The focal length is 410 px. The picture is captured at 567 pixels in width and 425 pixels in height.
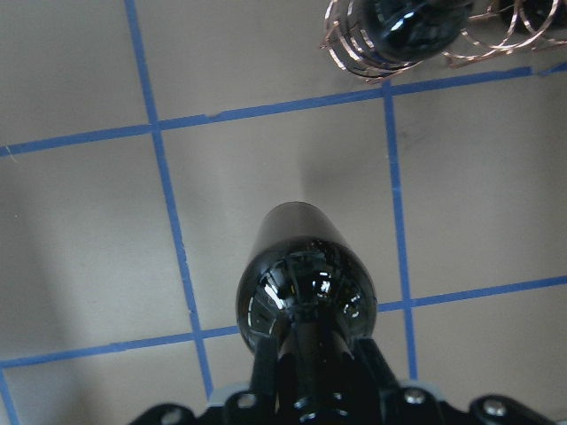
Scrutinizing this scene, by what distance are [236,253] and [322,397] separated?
1.146ft

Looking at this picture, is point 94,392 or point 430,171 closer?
point 430,171

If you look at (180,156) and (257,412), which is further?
(180,156)

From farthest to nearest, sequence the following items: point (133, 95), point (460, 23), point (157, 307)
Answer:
point (157, 307)
point (133, 95)
point (460, 23)

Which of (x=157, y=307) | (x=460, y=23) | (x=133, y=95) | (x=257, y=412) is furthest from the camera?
(x=157, y=307)

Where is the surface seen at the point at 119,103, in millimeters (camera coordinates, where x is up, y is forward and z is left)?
(110, 419, 174)

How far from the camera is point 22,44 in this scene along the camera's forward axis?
40.5 centimetres

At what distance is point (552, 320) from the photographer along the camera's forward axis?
1.594 feet

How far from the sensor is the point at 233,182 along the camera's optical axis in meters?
0.440

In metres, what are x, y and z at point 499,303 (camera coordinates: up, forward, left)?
(-0.110, 0.479, -0.247)

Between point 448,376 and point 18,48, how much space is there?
598 millimetres

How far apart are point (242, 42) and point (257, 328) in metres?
0.314

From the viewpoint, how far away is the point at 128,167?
1.421 feet

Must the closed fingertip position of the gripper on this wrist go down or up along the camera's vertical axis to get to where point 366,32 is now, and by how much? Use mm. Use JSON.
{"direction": "up", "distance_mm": 180}

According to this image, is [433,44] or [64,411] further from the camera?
[64,411]

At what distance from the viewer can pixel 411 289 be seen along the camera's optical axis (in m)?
0.472

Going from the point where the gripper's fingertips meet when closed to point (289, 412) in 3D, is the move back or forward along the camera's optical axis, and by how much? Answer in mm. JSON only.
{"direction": "back", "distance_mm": 51}

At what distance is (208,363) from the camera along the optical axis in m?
0.483

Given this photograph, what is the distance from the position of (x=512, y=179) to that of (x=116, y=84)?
1.419 ft

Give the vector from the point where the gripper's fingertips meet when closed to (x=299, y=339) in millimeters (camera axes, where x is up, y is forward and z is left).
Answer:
(12, -9, 7)

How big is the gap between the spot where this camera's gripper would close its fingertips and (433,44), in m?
0.210

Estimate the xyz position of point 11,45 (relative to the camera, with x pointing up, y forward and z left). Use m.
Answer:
(0.164, 0.405, 0.276)

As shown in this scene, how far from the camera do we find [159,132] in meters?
0.427

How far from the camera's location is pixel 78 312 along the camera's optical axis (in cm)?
46.5

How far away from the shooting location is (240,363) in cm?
48.4

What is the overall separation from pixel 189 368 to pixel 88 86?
0.332 meters

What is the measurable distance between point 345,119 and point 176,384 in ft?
1.195
